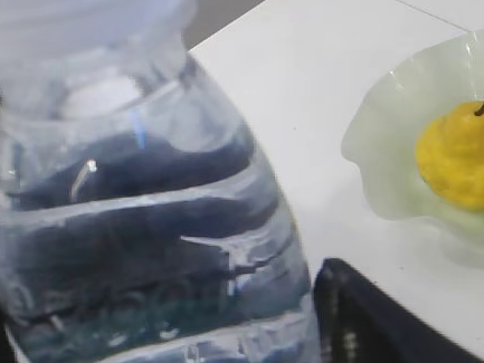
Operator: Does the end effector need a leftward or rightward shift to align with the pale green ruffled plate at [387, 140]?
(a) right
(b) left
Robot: (a)
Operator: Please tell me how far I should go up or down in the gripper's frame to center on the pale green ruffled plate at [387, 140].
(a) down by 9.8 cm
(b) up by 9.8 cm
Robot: (a)
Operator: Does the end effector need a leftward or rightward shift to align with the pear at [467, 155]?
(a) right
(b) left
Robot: (a)
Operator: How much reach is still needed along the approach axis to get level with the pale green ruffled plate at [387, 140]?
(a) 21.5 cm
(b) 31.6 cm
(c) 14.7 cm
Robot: (b)
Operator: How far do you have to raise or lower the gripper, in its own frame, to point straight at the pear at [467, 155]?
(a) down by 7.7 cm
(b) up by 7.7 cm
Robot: (a)
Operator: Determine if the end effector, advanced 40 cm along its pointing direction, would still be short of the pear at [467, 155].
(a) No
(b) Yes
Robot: (a)
